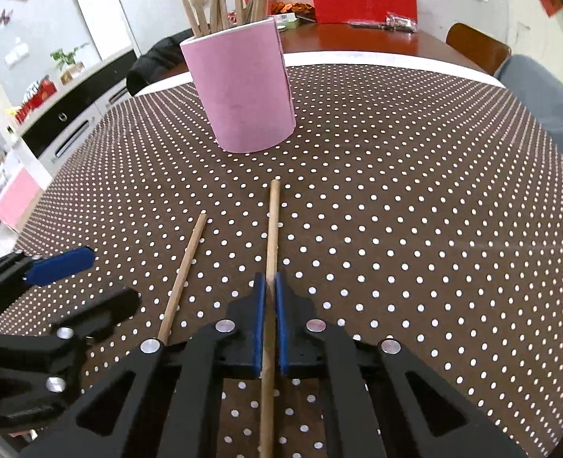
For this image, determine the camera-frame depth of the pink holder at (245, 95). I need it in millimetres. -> 163 mm.
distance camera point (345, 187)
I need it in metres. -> 0.163 m.
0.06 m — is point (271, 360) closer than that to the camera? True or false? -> False.
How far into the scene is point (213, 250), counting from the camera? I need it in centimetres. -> 15.2 cm.
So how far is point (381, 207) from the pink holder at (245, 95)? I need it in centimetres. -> 12.9 cm.
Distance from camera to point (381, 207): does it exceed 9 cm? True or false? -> True.
